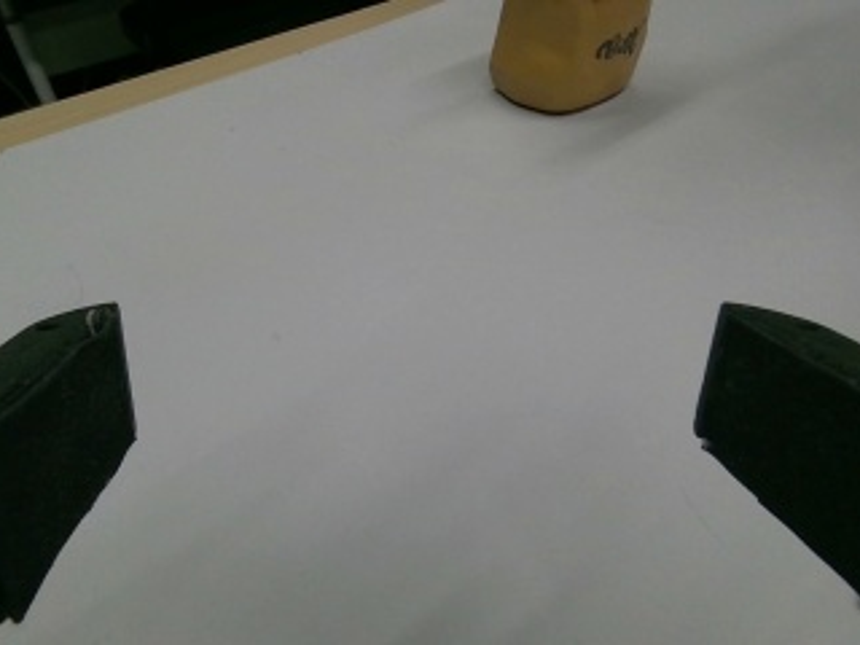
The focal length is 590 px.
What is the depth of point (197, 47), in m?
1.05
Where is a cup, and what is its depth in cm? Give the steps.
Pixel: (571, 52)
Opposite edges: (493, 57), (638, 57)
Apparent span = 638 - 493 = 145 px
Physical span ≈ 7.8 cm
Distance from the camera = focal length · physical span / apparent span = 590 · 7.8 / 145 = 31.7 cm
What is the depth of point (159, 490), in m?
0.17
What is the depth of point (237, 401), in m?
0.19
